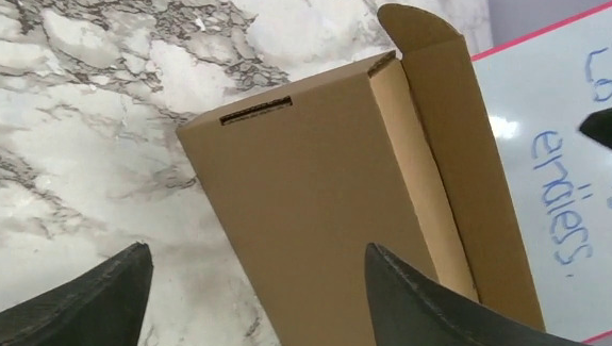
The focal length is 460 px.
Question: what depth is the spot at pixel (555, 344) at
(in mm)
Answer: It's about 70 millimeters away.

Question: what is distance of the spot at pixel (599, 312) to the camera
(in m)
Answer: Depth: 0.629 meters.

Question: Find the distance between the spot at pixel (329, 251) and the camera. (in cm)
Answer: Looks like 24.1 centimeters.

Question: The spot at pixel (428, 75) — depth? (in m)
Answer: The depth is 0.200 meters.

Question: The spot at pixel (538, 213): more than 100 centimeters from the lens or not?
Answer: No

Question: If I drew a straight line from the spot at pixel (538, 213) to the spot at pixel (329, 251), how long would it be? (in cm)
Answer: roughly 45.1 centimeters

